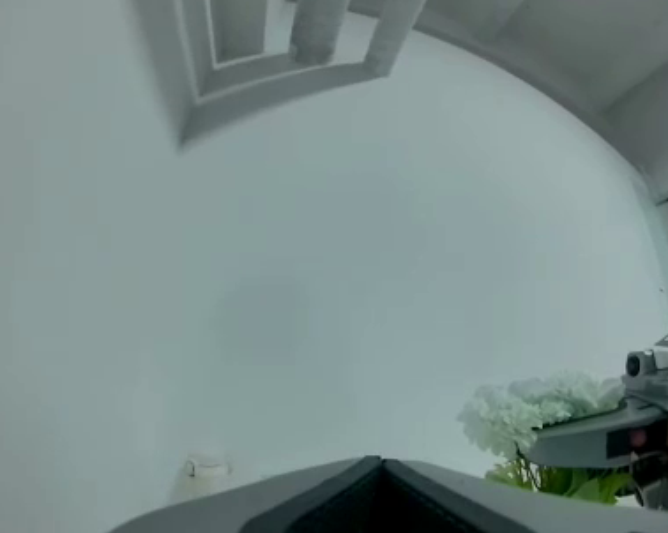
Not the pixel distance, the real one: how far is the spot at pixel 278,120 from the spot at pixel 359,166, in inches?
Around 9.4 inches, point to point.
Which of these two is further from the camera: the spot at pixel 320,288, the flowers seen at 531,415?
The spot at pixel 320,288, I'd say.
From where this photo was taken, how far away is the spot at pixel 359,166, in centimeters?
Its depth is about 65.7 centimeters.
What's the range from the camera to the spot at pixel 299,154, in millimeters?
It's 641 millimeters away.
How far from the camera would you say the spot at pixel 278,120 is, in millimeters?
It's 672 millimeters away.
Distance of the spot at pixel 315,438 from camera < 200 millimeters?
no
